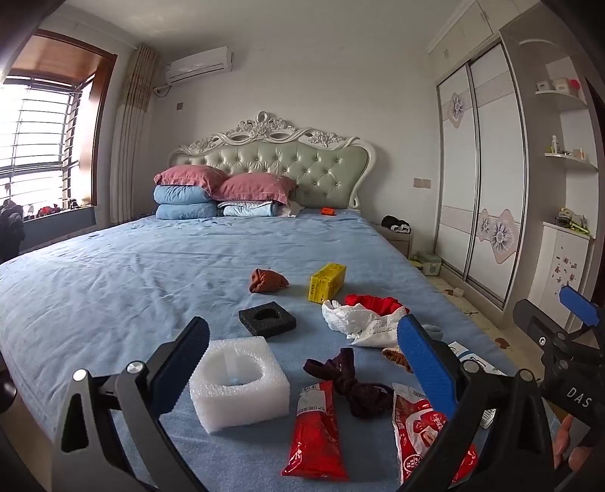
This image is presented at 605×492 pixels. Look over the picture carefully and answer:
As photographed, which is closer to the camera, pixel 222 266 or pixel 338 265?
pixel 338 265

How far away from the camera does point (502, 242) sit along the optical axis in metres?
1.164

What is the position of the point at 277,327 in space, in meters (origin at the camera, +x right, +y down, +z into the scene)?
(-0.038, 0.107, 0.320)

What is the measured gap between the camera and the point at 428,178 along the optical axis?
2.057 metres

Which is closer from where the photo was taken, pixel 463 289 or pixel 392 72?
pixel 463 289

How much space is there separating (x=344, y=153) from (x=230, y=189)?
1.062m

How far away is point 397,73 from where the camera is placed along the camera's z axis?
1.781m

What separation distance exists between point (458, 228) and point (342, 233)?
1.371 m

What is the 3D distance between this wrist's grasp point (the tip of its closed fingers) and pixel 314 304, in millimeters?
299

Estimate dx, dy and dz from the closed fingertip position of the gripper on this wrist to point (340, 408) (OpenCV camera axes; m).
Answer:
(0.037, 0.119, 0.061)

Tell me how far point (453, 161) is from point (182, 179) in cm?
243.5

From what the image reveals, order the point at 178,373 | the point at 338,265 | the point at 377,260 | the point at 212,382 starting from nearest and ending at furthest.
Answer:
the point at 178,373 < the point at 212,382 < the point at 338,265 < the point at 377,260

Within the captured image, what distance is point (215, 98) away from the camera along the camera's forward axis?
199.7cm

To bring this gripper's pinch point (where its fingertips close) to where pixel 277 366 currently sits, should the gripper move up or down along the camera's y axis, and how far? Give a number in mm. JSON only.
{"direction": "down", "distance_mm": 69}

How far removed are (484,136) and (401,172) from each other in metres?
0.962

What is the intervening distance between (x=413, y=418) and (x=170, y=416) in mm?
230

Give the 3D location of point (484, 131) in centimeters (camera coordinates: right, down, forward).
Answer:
(140.8, -94.7, 122.0)

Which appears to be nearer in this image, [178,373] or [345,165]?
[178,373]

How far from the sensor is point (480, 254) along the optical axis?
1.437m

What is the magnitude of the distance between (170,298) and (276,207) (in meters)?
1.382

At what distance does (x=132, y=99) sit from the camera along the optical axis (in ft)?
4.970

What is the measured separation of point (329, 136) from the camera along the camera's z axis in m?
1.973

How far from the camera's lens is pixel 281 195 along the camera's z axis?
1.659 meters

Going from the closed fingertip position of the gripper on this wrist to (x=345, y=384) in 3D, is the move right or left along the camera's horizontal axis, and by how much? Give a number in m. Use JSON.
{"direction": "right", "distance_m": 0.040}

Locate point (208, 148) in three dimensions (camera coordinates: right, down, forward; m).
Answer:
(-0.985, -1.079, 2.079)

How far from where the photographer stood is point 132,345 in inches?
10.09

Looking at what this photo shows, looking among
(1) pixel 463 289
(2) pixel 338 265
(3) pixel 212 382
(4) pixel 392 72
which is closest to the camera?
(3) pixel 212 382
